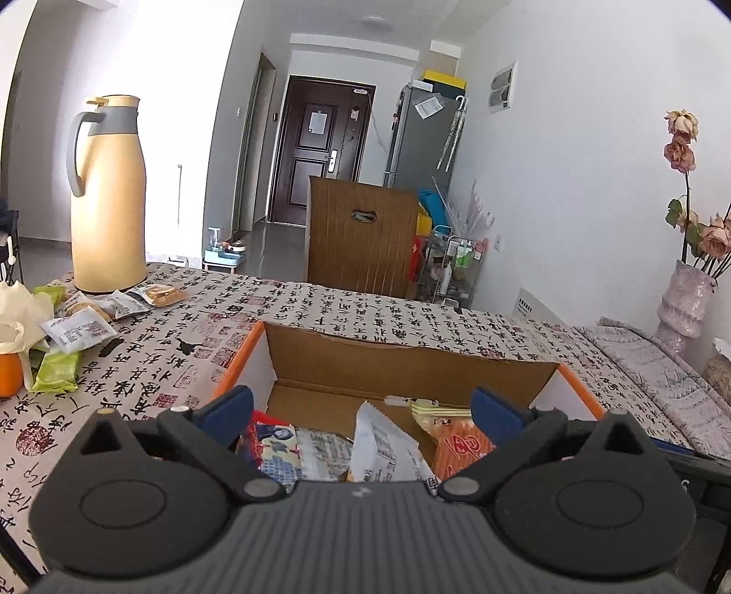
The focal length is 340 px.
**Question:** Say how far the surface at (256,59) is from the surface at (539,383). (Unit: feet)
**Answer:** around 11.4 feet

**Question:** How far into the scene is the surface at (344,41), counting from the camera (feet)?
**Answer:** around 10.9 feet

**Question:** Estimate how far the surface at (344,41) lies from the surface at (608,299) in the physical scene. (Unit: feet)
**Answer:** around 13.7 feet

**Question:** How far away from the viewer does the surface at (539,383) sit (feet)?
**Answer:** around 1.1 feet

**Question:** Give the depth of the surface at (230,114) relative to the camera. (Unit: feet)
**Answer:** around 7.7 feet

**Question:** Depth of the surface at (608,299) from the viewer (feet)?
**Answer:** around 3.0 feet

